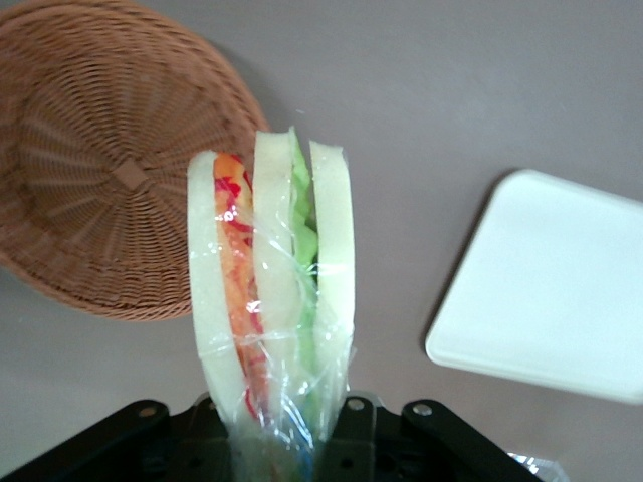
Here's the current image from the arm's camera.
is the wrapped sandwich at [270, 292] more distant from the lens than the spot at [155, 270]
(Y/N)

N

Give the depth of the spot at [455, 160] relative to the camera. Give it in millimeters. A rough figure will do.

415

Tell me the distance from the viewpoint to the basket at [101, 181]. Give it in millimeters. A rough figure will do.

388

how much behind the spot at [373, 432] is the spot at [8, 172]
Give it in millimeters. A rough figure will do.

272

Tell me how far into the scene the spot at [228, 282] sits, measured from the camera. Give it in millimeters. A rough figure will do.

106

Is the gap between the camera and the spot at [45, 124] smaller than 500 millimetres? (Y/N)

Y

